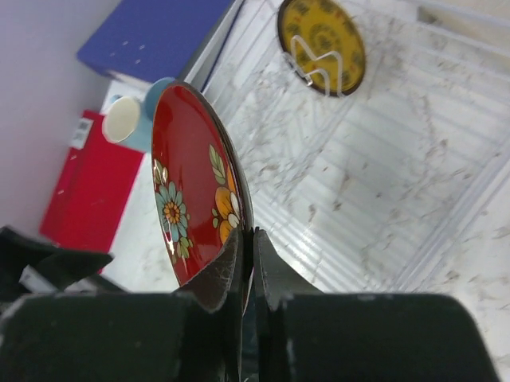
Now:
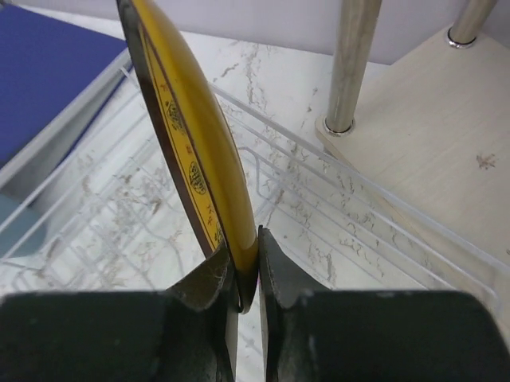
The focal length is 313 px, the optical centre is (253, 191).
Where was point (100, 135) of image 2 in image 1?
[234, 47]
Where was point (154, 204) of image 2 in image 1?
[283, 86]
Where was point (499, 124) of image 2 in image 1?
out of view
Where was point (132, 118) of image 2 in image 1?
[259, 26]
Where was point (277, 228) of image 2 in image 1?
[381, 84]
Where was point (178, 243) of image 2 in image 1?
[305, 109]
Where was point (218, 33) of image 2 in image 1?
out of view
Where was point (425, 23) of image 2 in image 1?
out of view
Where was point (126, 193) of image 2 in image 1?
[261, 83]
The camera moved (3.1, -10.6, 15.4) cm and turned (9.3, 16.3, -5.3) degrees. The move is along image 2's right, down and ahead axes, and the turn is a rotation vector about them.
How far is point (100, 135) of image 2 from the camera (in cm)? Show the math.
Match in image 1: (234, 47)
Lens distortion: small
Corrected for the turn = (234, 47) rotated by (-9.3, -16.3, 5.3) degrees = (156, 94)
Shift in x = 156 - 100 = 56 px
Pixels from centre = 156 - 253 = -97 px
Depth = (focal length · move right - pixels from centre · move ahead) / shift = (313 · 3.1 - (-97) · 15.4) / 56 = (970.3 - (-1493.8)) / 56 = 2464.1 / 56 = 44.0 cm
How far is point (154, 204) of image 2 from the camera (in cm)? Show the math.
Match in image 1: (283, 86)
Lens distortion: small
Corrected for the turn = (283, 86) rotated by (-9.3, -16.3, 5.3) degrees = (201, 139)
Shift in y = 139 - 204 = -65 px
Pixels from centre = 139 - 191 = -52 px
Depth = (focal length · move down - pixels from centre · move ahead) / shift = (313 · (-10.6) - (-52) · 15.4) / (-65) = (-3317.8 - (-800.8)) / (-65) = -2517 / (-65) = 38.7 cm
